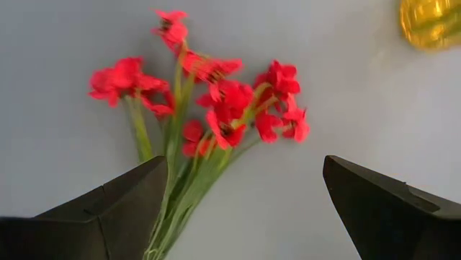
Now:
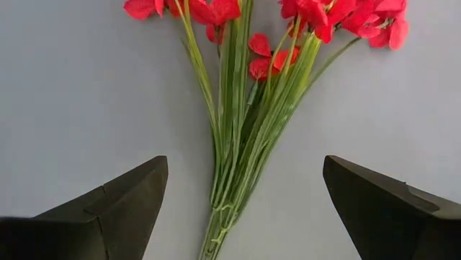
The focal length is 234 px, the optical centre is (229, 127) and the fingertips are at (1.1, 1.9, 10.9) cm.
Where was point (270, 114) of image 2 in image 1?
[193, 185]
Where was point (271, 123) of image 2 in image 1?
[194, 191]
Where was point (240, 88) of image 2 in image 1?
[171, 166]
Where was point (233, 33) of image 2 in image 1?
[170, 125]
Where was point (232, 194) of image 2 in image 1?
[159, 241]
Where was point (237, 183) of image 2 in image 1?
[163, 234]
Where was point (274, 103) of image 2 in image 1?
[197, 178]
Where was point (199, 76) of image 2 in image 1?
[142, 150]
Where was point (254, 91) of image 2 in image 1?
[182, 168]
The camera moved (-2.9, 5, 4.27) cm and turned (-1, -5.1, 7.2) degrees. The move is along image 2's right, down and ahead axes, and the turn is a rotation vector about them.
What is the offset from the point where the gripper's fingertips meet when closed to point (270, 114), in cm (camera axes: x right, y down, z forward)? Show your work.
Match in image 1: (193, 185)
Lens distortion: small
With the camera's turn undone = (193, 185) rotated by (1, 5.1, -7.2) degrees = (221, 183)
Disparity in y = 183 - 114 = 69 px
Pixels from centre = 183 - 127 = 56 px
Depth = (focal length * move down - pixels from centre * move ahead) / disparity = (234 * 5 - 56 * 4.27) / 69 = (1170 - 239.12) / 69 = 930.88 / 69 = 13.5 cm
Right of the camera = (x - centre x) * depth / focal length = (270 - 229) * 13.5 / 234 = 2.4 cm
Down from the camera = (y - centre y) * depth / focal length = (114 - 127) * 13.5 / 234 = -0.8 cm
Offset = (right, down, depth) - fingertips = (2.4, -0.8, 13.5) - (1.1, 1.9, 10.9) = (1.3, -2.7, 2.6) cm
Between the fingers? no
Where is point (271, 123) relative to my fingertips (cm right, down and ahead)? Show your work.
Match in image 1: (194, 191)
Lens distortion: small
With the camera's turn undone = (194, 191) rotated by (1, 5.1, -7.2) degrees = (223, 189)
Disparity in y = 189 - 123 = 66 px
Pixels from centre = 189 - 127 = 62 px
Depth = (focal length * move down - pixels from centre * move ahead) / disparity = (234 * 5 - 62 * 4.27) / 66 = (1170 - 264.74) / 66 = 905.26 / 66 = 13.7 cm
Right of the camera = (x - centre x) * depth / focal length = (271 - 229) * 13.7 / 234 = 2.5 cm
Down from the camera = (y - centre y) * depth / focal length = (123 - 127) * 13.7 / 234 = -0.2 cm
Offset = (right, down, depth) - fingertips = (2.5, -0.2, 13.7) - (1.1, 1.9, 10.9) = (1.4, -2.1, 2.8) cm
Between the fingers? no
